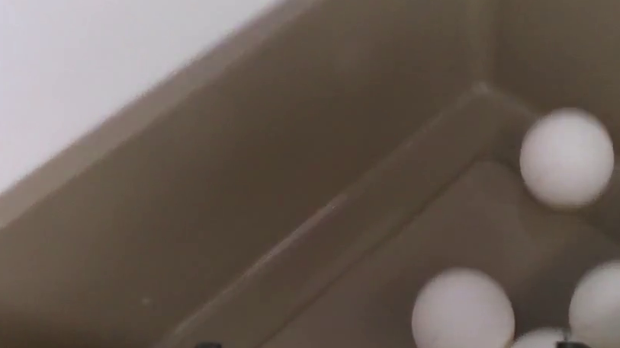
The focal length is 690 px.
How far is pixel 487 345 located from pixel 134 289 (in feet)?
0.501

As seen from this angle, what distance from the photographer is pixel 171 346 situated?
29.6 centimetres

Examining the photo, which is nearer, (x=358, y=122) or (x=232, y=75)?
(x=232, y=75)

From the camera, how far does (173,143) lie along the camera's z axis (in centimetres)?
27.8

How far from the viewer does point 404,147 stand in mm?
330

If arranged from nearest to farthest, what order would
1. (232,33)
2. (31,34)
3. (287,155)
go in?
(31,34), (232,33), (287,155)

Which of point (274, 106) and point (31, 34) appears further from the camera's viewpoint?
point (274, 106)

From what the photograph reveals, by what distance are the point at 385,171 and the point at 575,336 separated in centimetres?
12.2

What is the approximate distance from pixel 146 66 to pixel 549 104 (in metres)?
0.188

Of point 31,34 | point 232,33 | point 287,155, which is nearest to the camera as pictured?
point 31,34

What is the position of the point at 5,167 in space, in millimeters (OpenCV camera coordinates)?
(-113, -2, 271)

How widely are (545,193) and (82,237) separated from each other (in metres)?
0.186

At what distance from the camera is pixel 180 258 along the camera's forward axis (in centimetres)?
30.5

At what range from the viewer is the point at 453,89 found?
34.4 cm

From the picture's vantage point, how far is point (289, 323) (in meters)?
0.286

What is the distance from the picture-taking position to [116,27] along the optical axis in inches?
10.60

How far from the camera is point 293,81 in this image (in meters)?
0.299

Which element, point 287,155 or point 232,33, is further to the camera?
point 287,155

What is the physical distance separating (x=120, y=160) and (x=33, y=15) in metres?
0.057

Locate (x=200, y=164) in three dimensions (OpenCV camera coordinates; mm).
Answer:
(-45, -4, 290)

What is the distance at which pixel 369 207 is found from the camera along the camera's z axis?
31.2 cm

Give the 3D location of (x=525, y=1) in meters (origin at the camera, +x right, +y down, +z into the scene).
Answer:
(0.100, -0.080, 0.318)
